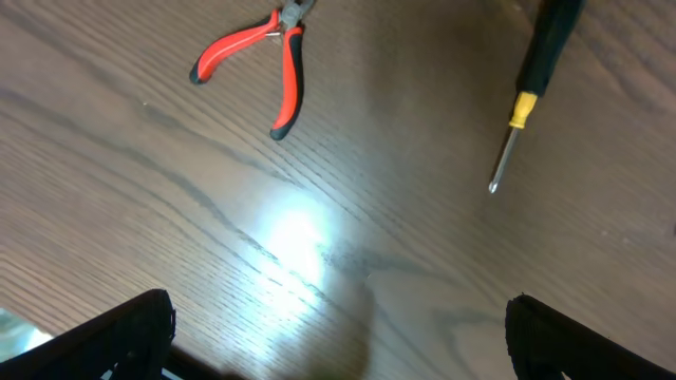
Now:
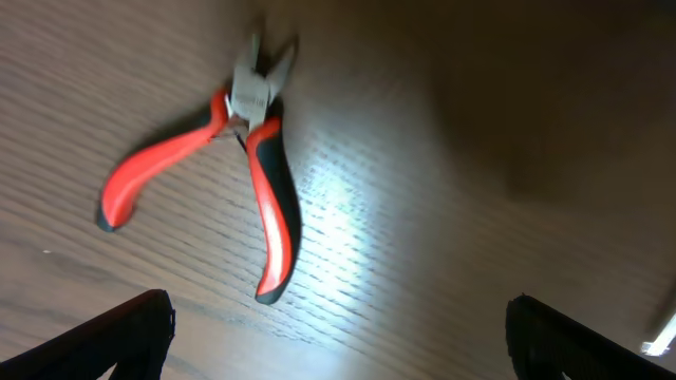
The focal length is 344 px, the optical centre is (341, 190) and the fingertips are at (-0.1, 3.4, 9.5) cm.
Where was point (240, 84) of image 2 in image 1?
[287, 7]
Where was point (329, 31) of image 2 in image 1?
out of view
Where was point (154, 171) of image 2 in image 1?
[233, 47]
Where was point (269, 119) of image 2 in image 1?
[298, 26]
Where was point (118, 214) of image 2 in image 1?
[205, 72]
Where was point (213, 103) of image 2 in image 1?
[272, 14]
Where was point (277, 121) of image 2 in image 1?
[301, 29]
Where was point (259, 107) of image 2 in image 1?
[294, 19]
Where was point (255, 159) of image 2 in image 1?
[287, 44]
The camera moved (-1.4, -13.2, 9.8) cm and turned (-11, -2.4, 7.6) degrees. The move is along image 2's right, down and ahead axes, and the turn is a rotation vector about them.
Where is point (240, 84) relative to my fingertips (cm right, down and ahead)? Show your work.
Same point in image 1: (287, 7)
Lens distortion: small
Without the rotation = (287, 7) rotated by (11, 2.4, -7.6) degrees = (264, -77)
Shift in y = -77 − 84 = -161 px
Pixels from centre = -77 − 190 = -267 px
Depth = (focal length × move down − pixels from centre × move ahead) ÷ shift = (344 × (-13.2) − (-267) × 9.8) ÷ (-161) = (-4540.8 − (-2616.6)) ÷ (-161) = -1924.2 ÷ (-161) = 12.0 cm
Right of the camera = (x − centre x) × depth ÷ focal length = (240 − 341) × 12.0 ÷ 344 = -3.5 cm
Down from the camera = (y − centre y) × depth ÷ focal length = (84 − 190) × 12.0 ÷ 344 = -3.7 cm
Offset = (right, down, depth) − fingertips = (-3.5, -3.7, 12.0) − (-0.1, 3.4, 9.5) = (-3.4, -7.1, 2.5) cm
Between the fingers? no
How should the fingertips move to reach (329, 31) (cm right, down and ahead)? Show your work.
Same point in image 1: out of view, so can't triangulate
Depth ≈ 11.5 cm
Right of the camera = (x − centre x) × depth ÷ focal length = (329 − 341) × 11.5 ÷ 344 = -0.4 cm
Down from the camera = (y − centre y) × depth ÷ focal length = (31 − 190) × 11.5 ÷ 344 = -5.3 cm
Offset = (right, down, depth) − fingertips = (-0.4, -5.3, 11.5) − (-0.1, 3.4, 9.5) = (-0.3, -8.7, 2.0) cm
Between the fingers? no
